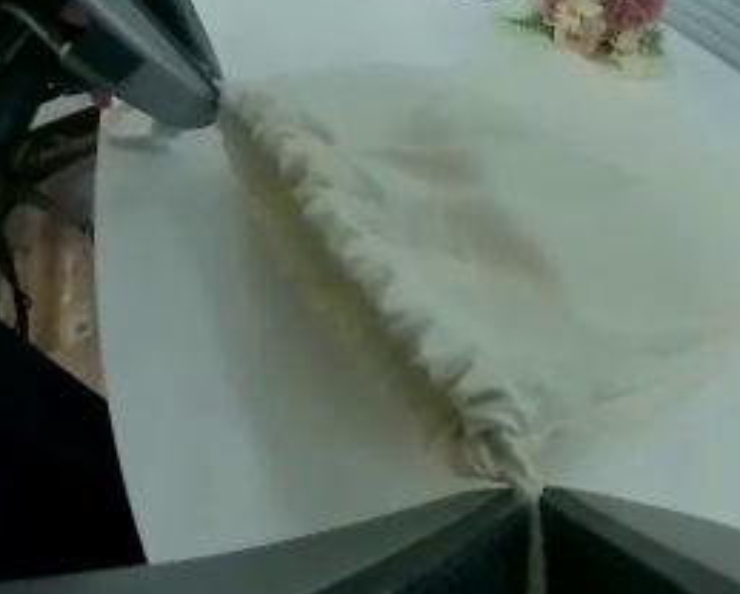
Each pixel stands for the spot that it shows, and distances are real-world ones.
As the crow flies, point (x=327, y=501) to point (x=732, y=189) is 30.0 cm.
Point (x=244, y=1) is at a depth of 40.4 cm.
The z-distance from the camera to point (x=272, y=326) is 18.6 cm.
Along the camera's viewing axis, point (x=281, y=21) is 36.7 cm out.
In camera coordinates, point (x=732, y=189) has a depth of 21.4 cm.
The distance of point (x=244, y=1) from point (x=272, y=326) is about 38.7 cm.
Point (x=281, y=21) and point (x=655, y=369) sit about 40.8 cm from each other.
